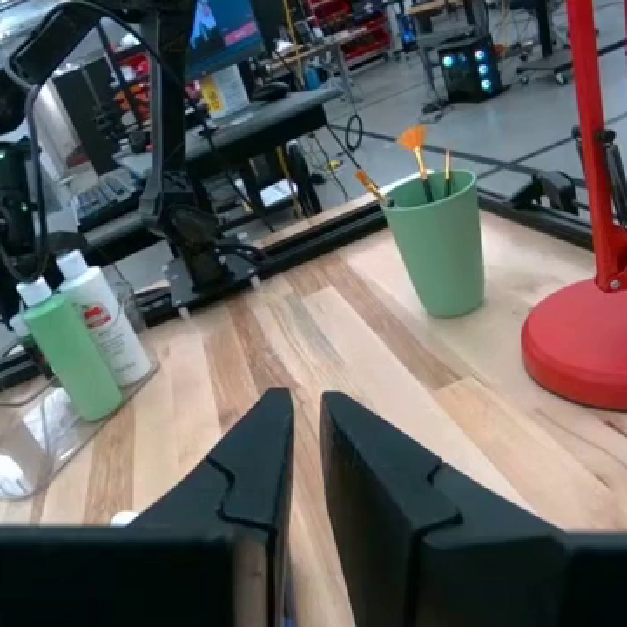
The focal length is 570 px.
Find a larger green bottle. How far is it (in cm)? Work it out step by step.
Location: (58, 330)
Endpoints: (33, 282), (105, 415)
Size in the image = √((105 - 33)² + (415 - 282)²) = 151 px
True size ≈ 16.4 cm
Distance from the camera = focal length · true size / size in the image = 570 · 16.4 / 151 = 61.9 cm
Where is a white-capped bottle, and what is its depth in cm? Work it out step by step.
Location: (86, 288)
Endpoints: (63, 254), (142, 376)
Size in the image = √((142 - 63)² + (376 - 254)²) = 145 px
True size ≈ 16.2 cm
Distance from the camera = focal length · true size / size in the image = 570 · 16.2 / 145 = 63.7 cm
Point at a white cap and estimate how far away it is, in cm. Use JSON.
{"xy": [35, 289], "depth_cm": 61.3}
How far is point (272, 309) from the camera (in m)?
0.708
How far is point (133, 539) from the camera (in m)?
0.036
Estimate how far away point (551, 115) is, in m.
3.763
